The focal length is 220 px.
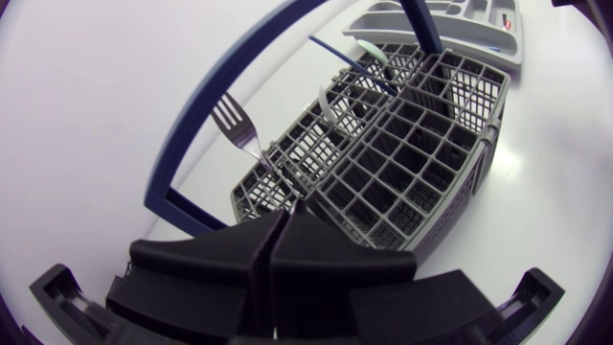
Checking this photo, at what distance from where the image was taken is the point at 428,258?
0.166 m

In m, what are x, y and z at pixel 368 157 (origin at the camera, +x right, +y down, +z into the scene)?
(0.046, 0.001, 0.137)

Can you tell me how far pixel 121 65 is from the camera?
0.390 meters

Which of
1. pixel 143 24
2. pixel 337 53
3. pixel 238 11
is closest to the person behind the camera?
pixel 337 53

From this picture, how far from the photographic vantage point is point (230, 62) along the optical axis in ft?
0.257

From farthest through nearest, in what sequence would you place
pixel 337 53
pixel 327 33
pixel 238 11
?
pixel 327 33 → pixel 238 11 → pixel 337 53

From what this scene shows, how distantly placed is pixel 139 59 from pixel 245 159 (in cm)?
40.2

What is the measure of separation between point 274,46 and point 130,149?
530 mm

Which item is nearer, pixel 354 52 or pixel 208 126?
pixel 354 52

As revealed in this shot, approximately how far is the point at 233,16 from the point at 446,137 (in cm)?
61.9

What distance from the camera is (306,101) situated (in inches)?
17.17

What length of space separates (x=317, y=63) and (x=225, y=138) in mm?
313

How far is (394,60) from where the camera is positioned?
167mm

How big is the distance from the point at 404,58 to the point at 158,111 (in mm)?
588

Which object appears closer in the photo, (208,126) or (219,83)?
(219,83)

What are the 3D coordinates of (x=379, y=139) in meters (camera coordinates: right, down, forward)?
(0.054, -0.011, 0.135)

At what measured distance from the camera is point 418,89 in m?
0.132

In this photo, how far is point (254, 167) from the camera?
0.635 ft

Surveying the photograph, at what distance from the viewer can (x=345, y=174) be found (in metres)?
0.136

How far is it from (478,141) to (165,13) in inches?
25.99

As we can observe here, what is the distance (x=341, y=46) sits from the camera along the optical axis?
483 millimetres

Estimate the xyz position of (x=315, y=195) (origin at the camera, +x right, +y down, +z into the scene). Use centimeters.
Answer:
(1.2, 2.6, 14.2)

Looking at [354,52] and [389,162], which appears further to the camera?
[354,52]
